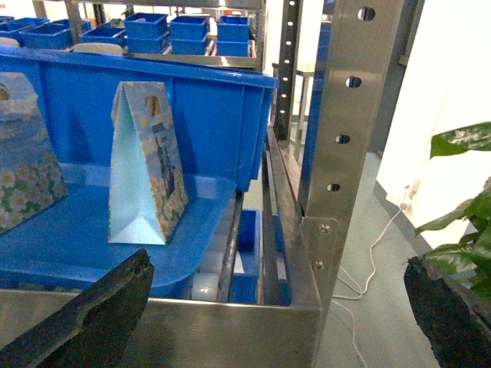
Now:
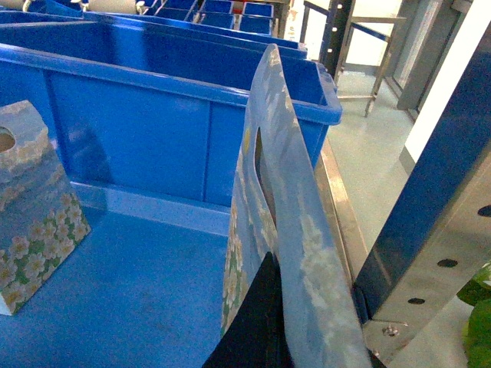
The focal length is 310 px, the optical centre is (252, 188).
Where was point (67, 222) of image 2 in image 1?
[48, 177]
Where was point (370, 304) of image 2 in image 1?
[304, 208]
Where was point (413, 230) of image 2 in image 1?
[315, 119]
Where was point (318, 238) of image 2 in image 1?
moved
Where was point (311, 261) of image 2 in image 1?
moved
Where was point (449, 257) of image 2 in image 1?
[341, 132]
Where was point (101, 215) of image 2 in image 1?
[80, 187]
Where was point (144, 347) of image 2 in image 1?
[111, 254]
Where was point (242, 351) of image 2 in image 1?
on the gripper
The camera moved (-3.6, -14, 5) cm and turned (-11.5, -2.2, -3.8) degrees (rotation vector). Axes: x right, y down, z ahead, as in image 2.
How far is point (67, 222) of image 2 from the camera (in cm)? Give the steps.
Match in image 1: (48, 177)
Lens distortion: small
With the camera's turn undone = (48, 177) rotated by (11.5, 2.2, 3.8) degrees = (62, 101)
Disparity in y = 101 − 222 = -121 px
Pixels from centre = 101 − 188 = -87 px
Depth = (focal length × move down − pixels from centre × move ahead) / disparity = (310 × (-14) − (-87) × 5) / (-121) = (-4340 − (-435)) / (-121) = -3905 / (-121) = 32.3 cm
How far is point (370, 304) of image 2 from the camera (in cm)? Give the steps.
Match in image 1: (304, 208)
Lens distortion: small
With the camera's turn undone = (304, 208) rotated by (11.5, 2.2, 3.8) degrees = (317, 149)
Disparity in y = 149 − 304 = -155 px
Pixels from centre = 149 − 188 = -39 px
Depth = (focal length × move down − pixels from centre × move ahead) / disparity = (310 × (-14) − (-39) × 5) / (-155) = (-4340 − (-195)) / (-155) = -4145 / (-155) = 26.7 cm
